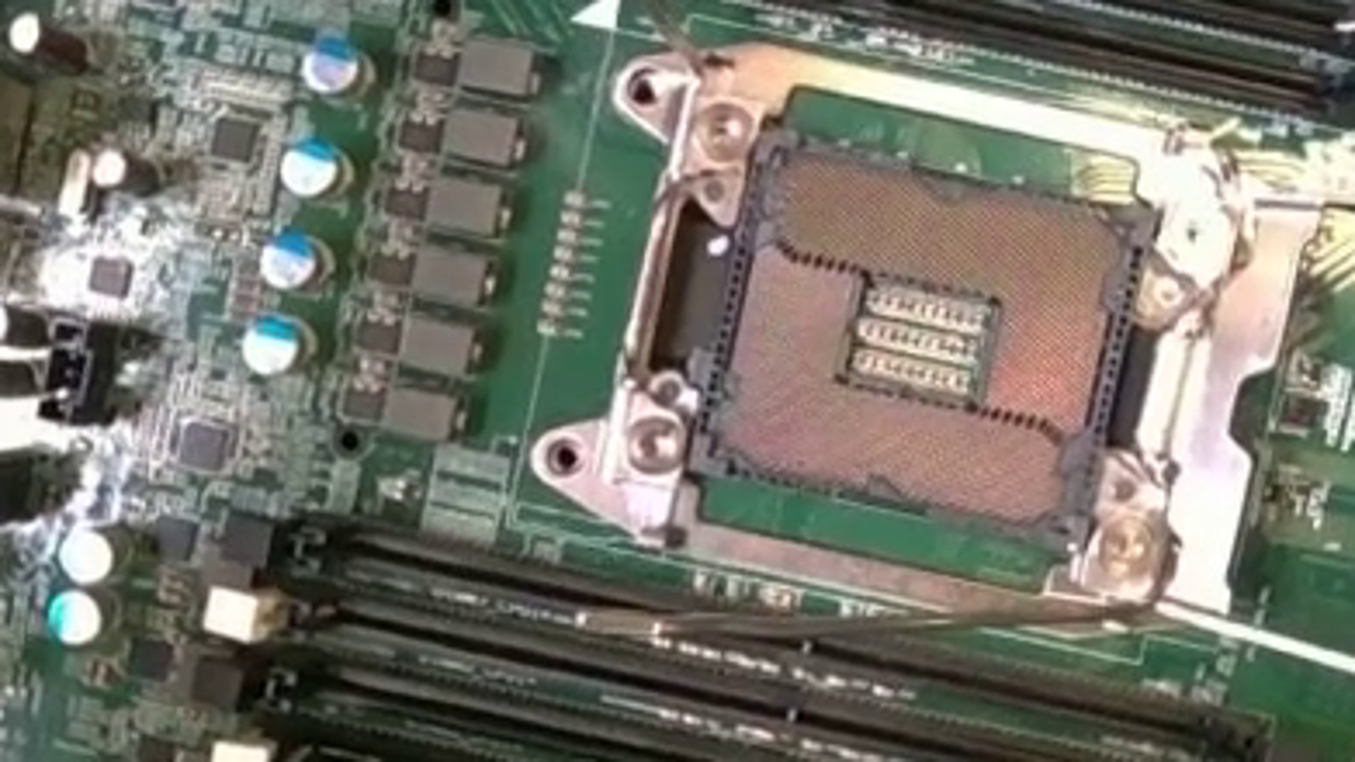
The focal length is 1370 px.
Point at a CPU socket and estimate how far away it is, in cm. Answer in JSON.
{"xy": [871, 330], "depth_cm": 20.2}
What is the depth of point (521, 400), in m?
0.204
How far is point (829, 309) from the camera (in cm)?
20.1
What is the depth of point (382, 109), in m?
0.204
